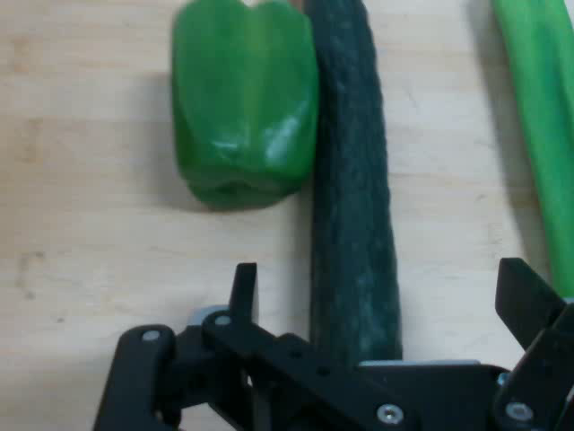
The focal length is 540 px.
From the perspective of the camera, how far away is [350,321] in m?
0.210

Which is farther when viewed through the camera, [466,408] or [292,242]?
[292,242]

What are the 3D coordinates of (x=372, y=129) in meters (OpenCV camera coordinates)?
(0.038, -0.038, 0.240)

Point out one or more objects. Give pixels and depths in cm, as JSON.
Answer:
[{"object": "cucumber", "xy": [354, 197], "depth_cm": 22.9}, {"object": "bell pepper", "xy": [247, 108], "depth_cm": 20.8}]

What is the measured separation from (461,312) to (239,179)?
117 mm

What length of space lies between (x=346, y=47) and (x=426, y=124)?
2.43 inches

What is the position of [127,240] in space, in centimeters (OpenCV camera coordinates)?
(-7.3, 1.2, 24.7)

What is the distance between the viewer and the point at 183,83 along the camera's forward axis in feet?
0.683

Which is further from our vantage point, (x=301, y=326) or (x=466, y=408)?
(x=301, y=326)

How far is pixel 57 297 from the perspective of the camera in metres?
0.237

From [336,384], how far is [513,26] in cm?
23.7

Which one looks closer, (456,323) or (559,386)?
(559,386)

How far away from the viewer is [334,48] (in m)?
0.247

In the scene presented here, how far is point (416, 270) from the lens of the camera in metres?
0.252

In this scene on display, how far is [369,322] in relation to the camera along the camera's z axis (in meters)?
0.210

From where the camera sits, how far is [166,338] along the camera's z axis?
0.421 feet

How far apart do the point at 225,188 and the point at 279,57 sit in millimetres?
58

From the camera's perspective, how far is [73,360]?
0.750 feet
